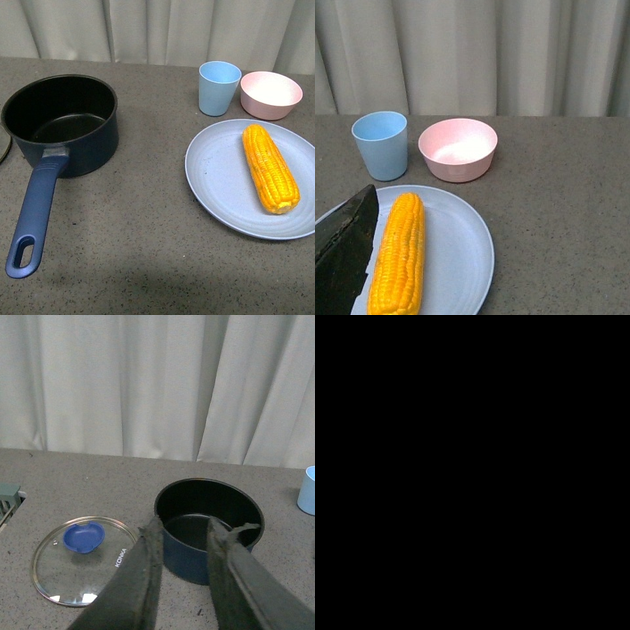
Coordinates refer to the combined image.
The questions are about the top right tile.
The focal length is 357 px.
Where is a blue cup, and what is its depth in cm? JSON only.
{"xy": [379, 144], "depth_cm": 48.1}
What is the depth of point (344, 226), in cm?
7.9
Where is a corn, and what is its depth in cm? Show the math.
Position in the image: (396, 257)
Edge pixels: (378, 257), (424, 261)
Apparent size = sqrt((424 - 378)^2 + (261 - 257)^2) = 46 px
Real size ≈ 4.6 cm
Distance = focal length * real size / apparent size = 357 * 4.6 / 46 = 35.7 cm
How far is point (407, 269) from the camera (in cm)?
34.3
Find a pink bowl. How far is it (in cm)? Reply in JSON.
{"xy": [459, 150], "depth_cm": 58.6}
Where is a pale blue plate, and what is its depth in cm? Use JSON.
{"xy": [460, 253], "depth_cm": 40.5}
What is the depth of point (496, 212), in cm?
47.2
